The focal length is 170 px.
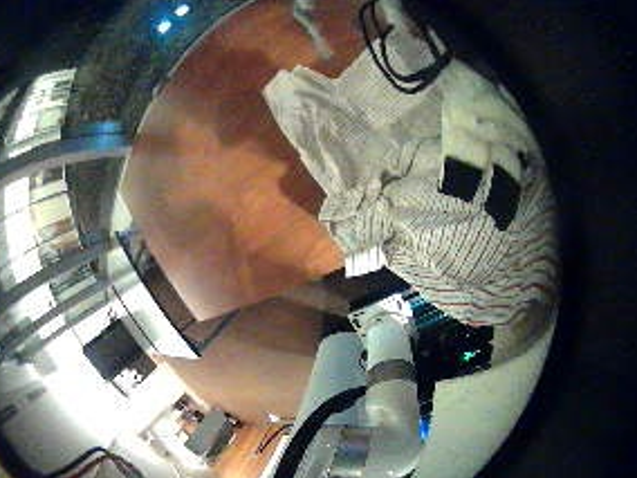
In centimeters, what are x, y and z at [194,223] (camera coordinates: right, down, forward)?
(-28.6, -4.6, 32.2)

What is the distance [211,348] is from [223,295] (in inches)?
87.90

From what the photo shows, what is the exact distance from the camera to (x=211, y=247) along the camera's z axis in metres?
0.334

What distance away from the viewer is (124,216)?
75.6 centimetres

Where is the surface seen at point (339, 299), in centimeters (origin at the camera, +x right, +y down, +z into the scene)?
(16.0, 40.8, 113.6)

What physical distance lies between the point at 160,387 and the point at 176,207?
720.1 cm

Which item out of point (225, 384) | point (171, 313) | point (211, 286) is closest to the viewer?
point (211, 286)

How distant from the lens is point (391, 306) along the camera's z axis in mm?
355

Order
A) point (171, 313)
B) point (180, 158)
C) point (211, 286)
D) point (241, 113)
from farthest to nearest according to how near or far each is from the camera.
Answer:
point (171, 313)
point (211, 286)
point (180, 158)
point (241, 113)

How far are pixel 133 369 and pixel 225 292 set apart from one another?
21.079 feet

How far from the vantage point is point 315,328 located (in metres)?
1.255

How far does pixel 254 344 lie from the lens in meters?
1.459

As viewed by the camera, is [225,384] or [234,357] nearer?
[234,357]

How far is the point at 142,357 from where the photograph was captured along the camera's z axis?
2.377 m

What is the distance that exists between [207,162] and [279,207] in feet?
0.599

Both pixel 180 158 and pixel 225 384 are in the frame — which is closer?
pixel 180 158

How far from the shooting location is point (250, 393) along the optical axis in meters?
1.941

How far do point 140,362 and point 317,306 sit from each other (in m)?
6.223

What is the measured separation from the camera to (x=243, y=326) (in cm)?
139.7

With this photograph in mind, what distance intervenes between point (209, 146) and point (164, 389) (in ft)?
24.554

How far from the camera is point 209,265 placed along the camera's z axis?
35.1cm

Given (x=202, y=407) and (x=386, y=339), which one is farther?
(x=202, y=407)

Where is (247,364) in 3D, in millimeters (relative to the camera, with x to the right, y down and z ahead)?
(-791, 1598, 1627)
